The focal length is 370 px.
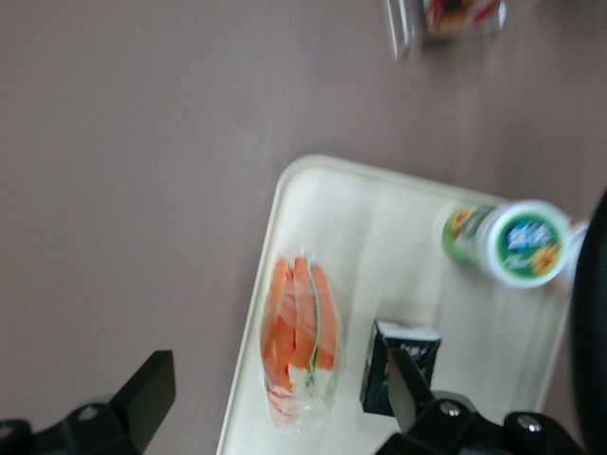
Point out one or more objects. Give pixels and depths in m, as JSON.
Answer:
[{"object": "black carton", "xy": [377, 377], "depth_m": 0.295}, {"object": "sandwich", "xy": [301, 332], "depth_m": 0.283}, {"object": "green-and-white capped bottle", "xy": [517, 244], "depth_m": 0.232}, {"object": "tray", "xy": [379, 218], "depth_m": 0.313}]

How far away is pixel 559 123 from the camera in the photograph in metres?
0.310

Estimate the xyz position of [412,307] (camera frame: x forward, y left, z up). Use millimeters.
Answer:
(319, -91, -70)

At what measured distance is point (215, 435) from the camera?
12.88 inches

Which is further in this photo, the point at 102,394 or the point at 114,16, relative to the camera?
the point at 102,394

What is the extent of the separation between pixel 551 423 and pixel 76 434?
4.55 inches

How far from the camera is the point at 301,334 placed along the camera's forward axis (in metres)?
0.283

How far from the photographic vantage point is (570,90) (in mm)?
308

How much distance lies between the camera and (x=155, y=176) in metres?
0.311

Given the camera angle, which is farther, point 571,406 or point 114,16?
point 571,406

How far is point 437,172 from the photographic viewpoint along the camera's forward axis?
31.2 cm

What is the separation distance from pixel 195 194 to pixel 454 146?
22.5 centimetres

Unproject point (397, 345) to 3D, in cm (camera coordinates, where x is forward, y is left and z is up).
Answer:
(29.2, -7.2, -9.4)

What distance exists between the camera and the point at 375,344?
0.970ft

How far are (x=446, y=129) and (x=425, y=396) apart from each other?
0.851 feet

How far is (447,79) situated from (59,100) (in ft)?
1.078

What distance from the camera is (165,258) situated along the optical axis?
31.6cm
